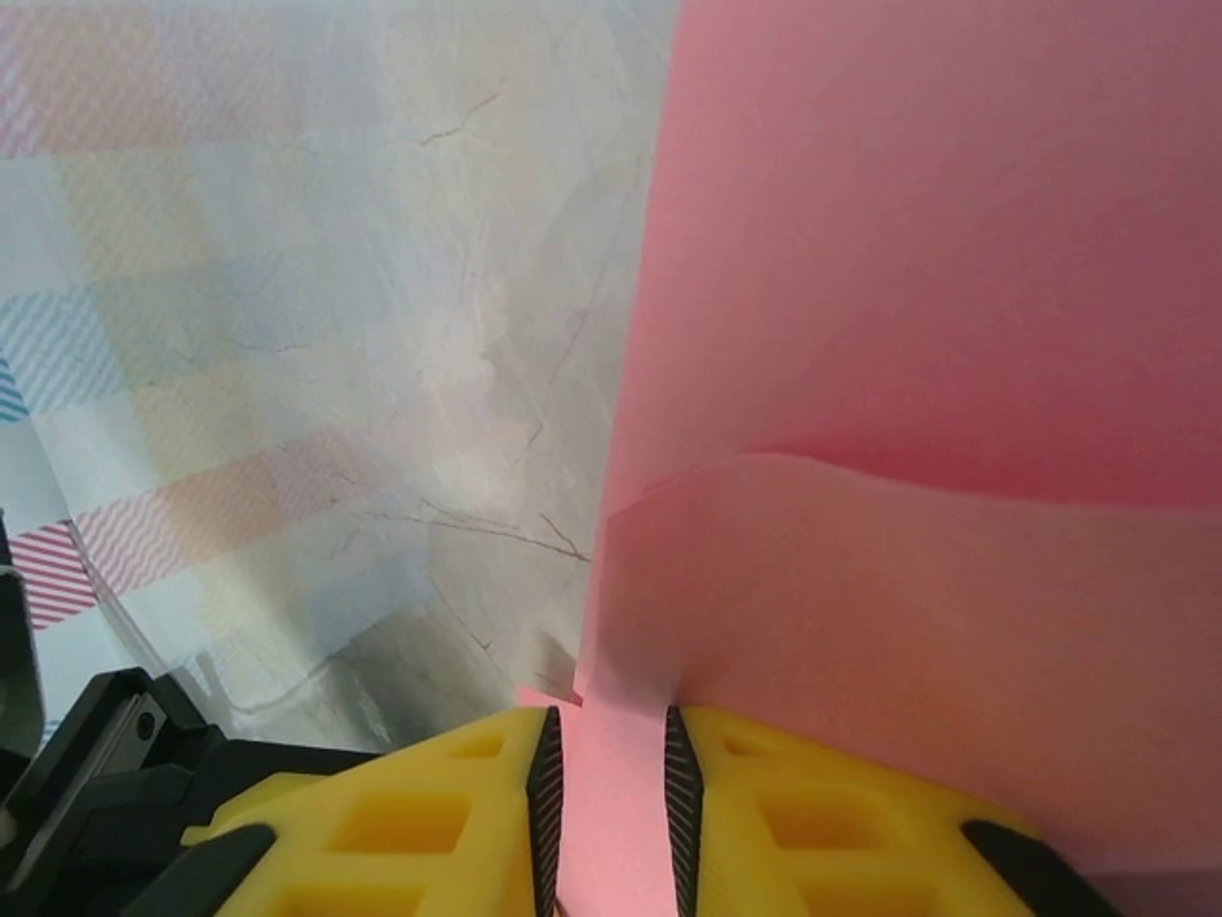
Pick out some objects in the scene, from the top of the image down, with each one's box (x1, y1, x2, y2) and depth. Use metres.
- pink paper sheet: [563, 0, 1222, 917], 0.059 m
- translucent plastic sheet: [0, 0, 674, 745], 0.129 m

